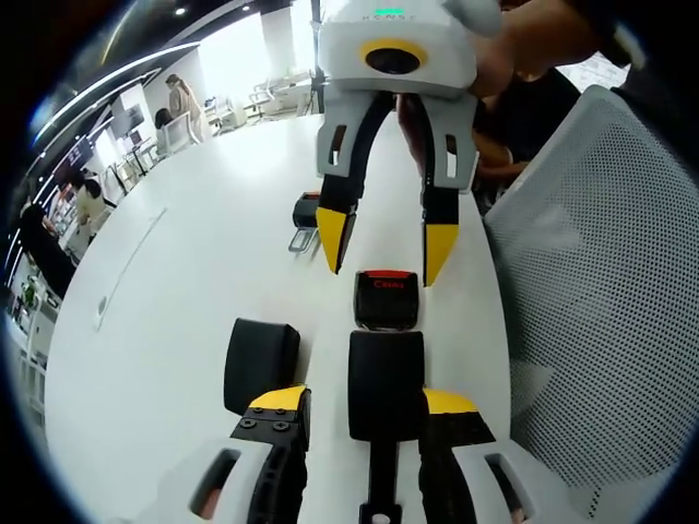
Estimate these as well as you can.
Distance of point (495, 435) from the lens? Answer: 11.8 cm
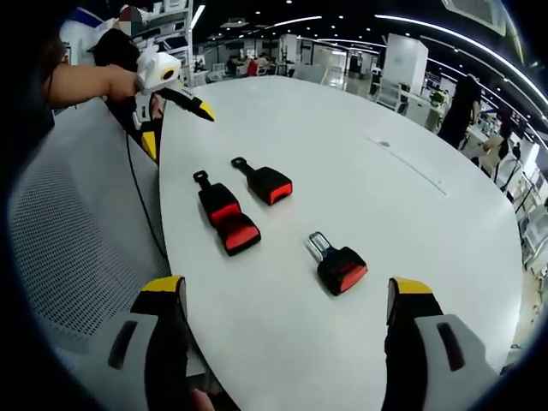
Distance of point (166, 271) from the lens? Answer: 21.5 cm
